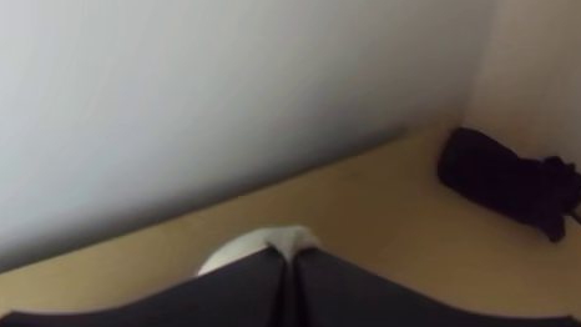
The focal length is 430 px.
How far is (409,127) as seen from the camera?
102.5 cm

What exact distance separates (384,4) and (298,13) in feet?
0.638

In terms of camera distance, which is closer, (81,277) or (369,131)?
(81,277)

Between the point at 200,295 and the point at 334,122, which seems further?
the point at 334,122

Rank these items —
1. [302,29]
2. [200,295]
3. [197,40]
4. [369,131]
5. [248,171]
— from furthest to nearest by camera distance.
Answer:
[369,131] > [248,171] > [302,29] > [197,40] > [200,295]

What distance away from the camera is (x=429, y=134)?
854 mm

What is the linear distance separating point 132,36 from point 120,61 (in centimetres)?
3.7

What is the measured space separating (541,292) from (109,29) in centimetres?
71.1

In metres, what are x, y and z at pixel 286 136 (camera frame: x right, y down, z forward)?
(-0.008, -0.049, 0.787)

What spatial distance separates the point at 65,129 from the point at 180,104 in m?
0.173

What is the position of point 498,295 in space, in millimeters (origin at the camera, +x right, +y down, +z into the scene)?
(297, 192, 547)

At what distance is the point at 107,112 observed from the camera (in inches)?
21.72

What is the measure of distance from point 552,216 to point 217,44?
1.946 ft

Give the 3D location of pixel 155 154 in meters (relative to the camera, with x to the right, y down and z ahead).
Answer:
(-0.208, -0.013, 0.640)

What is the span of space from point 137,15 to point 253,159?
350mm

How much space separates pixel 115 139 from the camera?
1.913 feet

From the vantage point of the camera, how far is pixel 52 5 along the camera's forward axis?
0.426 m

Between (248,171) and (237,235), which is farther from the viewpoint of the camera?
(248,171)

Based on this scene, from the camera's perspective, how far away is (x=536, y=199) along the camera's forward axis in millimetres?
620

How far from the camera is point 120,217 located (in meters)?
0.666

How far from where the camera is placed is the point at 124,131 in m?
0.585

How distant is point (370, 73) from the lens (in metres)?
0.827

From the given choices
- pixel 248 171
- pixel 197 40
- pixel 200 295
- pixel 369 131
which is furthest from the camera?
pixel 369 131
